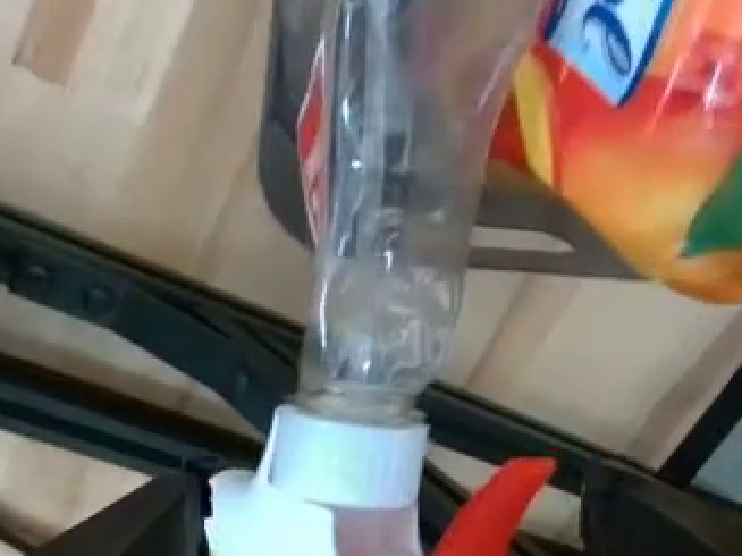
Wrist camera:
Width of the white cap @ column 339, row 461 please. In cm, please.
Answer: ~1.6 centimeters
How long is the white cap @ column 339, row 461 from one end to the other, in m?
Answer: ~0.032 meters
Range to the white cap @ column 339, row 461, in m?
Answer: ~0.144 meters
